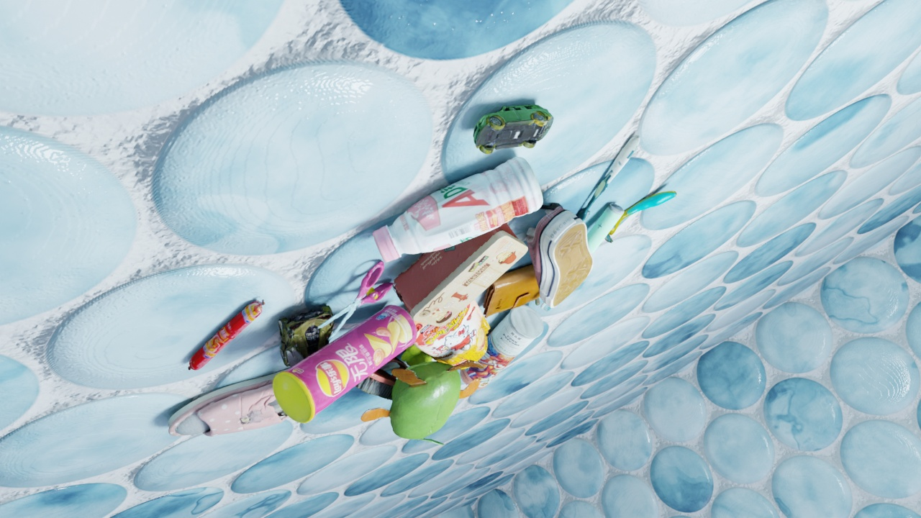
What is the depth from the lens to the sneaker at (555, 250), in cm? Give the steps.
Edge pixels: (550, 210), (569, 295)
Real size across the view ≈ 12.7 cm
Size in the image = √((569 - 550)² + (295 - 210)²) = 87 px
Focal length ≈ 660 px
Depth = focal length × real size / size in the image = 660 × 12.7 / 87 = 96.3 cm
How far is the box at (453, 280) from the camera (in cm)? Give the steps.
Edge pixels: (405, 307), (514, 233)
Real size across the view ≈ 17.5 cm
Size in the image = √((514 - 405)² + (307 - 233)²) = 132 px
Depth = focal length × real size / size in the image = 660 × 17.5 / 132 = 87.5 cm
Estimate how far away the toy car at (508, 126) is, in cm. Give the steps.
Edge pixels: (473, 133), (552, 122)
Real size across the view ≈ 8.4 cm
Size in the image = √((552 - 473)² + (133 - 122)²) = 80 px
Depth = focal length × real size / size in the image = 660 × 8.4 / 80 = 69.3 cm
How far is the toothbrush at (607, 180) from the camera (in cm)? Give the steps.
Edge pixels: (638, 135), (579, 217)
Real size across the view ≈ 14.5 cm
Size in the image = √((638 - 579)² + (217 - 135)²) = 101 px
Depth = focal length × real size / size in the image = 660 × 14.5 / 101 = 94.8 cm
